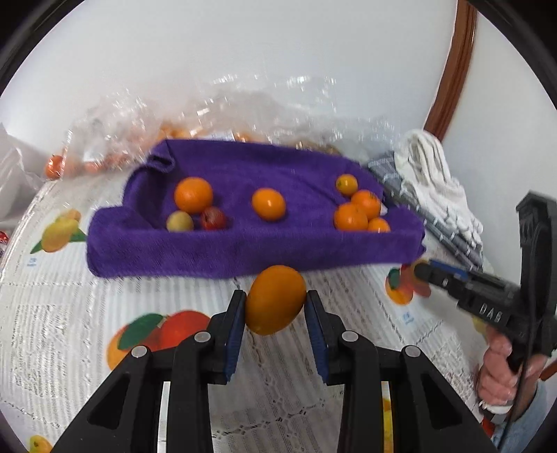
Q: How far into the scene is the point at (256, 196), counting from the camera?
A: 212 millimetres.
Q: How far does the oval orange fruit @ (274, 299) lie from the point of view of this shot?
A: 106 millimetres.
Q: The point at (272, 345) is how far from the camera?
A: 136 millimetres.
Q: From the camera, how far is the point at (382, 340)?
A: 153 millimetres.
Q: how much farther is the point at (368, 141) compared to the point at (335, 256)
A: 176 millimetres.
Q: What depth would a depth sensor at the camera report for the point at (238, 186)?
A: 258 millimetres.
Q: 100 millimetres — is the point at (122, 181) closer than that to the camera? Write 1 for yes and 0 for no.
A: 0
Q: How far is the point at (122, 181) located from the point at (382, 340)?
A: 343 millimetres.
